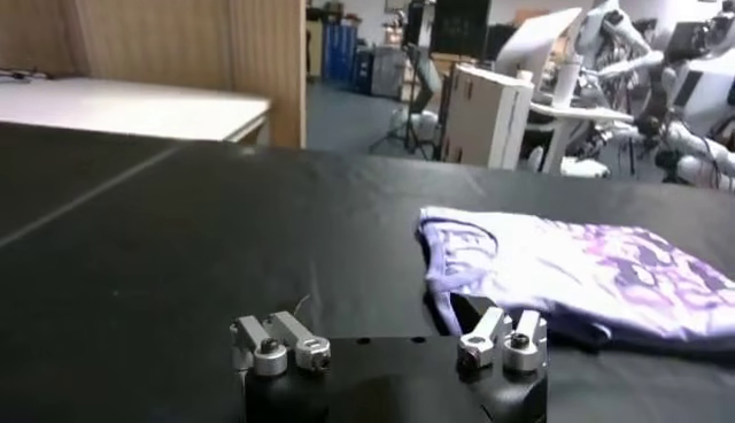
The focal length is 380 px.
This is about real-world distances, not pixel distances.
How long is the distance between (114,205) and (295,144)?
0.81 m

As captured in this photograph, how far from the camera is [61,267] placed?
34.2cm

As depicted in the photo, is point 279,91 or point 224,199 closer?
point 224,199

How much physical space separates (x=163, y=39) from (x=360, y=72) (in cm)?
554.6

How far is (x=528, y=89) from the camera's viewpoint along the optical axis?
52.03 inches

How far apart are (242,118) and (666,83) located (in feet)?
7.01

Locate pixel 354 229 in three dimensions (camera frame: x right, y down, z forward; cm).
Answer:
(-1.7, 2.0, 45.9)

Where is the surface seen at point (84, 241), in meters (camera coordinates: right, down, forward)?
(-0.290, 0.030, 0.382)

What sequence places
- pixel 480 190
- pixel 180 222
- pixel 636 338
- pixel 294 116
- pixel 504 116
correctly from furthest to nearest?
pixel 504 116, pixel 294 116, pixel 480 190, pixel 180 222, pixel 636 338

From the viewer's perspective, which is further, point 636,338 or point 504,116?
point 504,116

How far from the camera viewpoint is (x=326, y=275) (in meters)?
0.37

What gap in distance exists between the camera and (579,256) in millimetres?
370

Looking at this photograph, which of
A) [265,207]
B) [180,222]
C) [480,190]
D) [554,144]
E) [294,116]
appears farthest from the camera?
[554,144]

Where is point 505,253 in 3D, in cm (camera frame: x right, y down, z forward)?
(13.6, 4.0, 37.2)

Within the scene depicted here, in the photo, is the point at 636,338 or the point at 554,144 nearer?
the point at 636,338

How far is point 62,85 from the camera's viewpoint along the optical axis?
3.652 feet

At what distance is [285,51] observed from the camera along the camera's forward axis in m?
1.15

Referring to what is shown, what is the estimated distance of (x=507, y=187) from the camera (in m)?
0.63

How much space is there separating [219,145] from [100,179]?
0.22 metres

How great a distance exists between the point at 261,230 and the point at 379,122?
436.8 cm

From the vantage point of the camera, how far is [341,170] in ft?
2.09

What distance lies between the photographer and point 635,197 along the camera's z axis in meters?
0.64

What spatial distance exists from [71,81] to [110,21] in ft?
1.01
